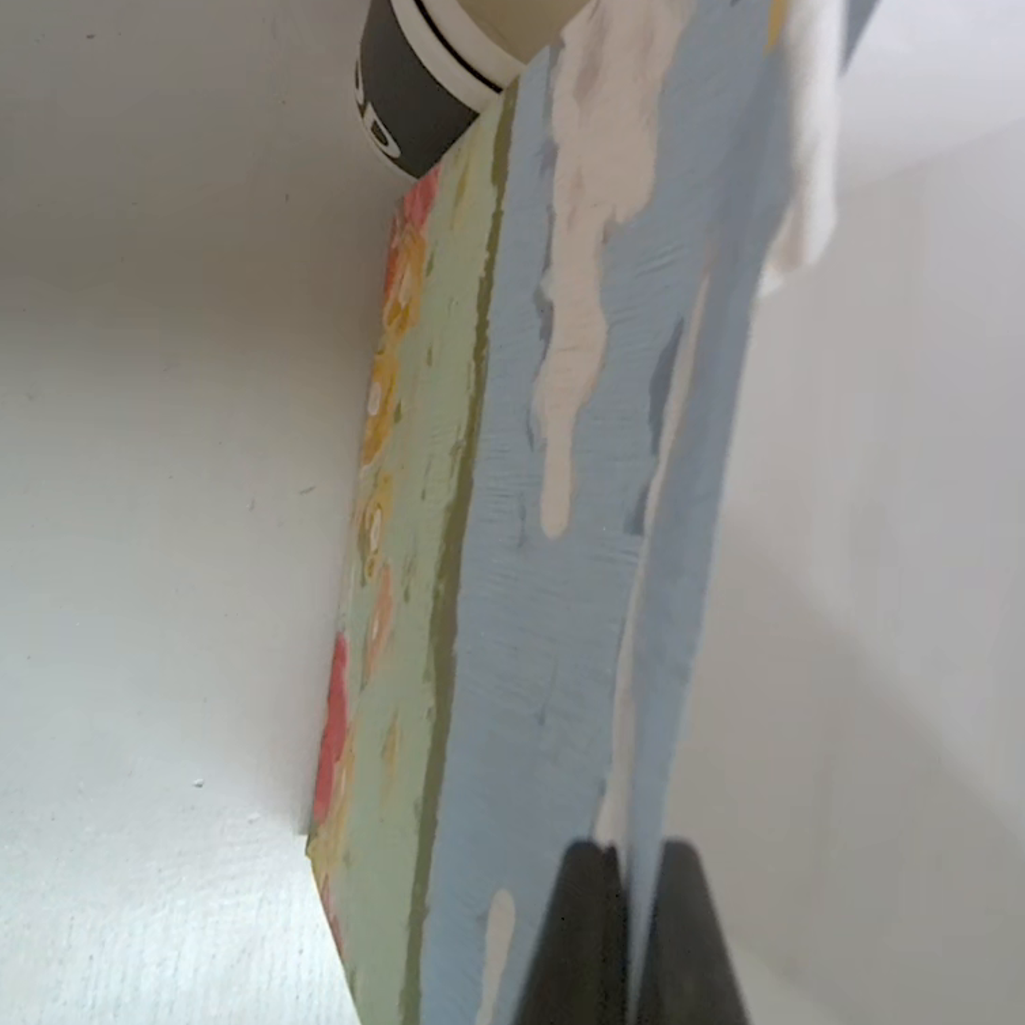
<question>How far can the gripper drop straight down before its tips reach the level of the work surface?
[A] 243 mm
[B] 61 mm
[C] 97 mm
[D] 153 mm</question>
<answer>[A]</answer>
